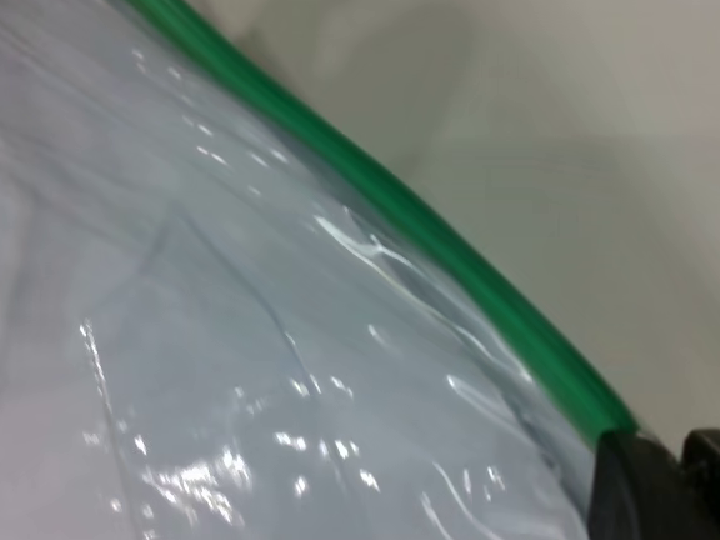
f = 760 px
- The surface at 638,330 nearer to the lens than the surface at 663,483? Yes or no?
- no
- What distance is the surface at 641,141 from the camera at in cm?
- approx. 19.0 centimeters
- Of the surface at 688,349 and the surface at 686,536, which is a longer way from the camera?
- the surface at 688,349
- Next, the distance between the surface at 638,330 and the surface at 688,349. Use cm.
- approx. 1.1 centimeters
